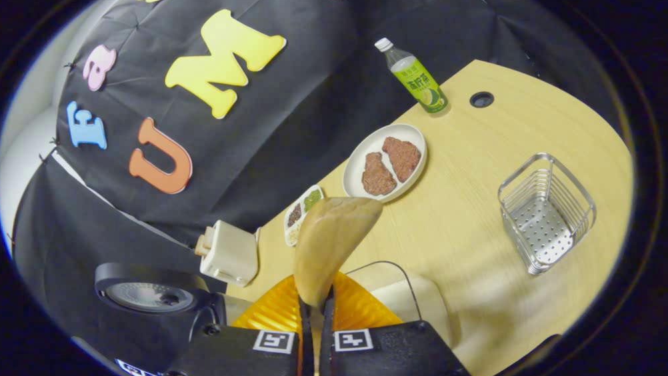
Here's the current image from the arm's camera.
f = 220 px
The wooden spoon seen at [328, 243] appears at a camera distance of 90 millimetres.
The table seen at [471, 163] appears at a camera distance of 296 millimetres.
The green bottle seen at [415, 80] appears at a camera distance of 339 millimetres.
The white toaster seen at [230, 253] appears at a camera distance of 523 millimetres.
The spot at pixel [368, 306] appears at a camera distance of 93 millimetres.
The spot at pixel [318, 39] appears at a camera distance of 469 millimetres.
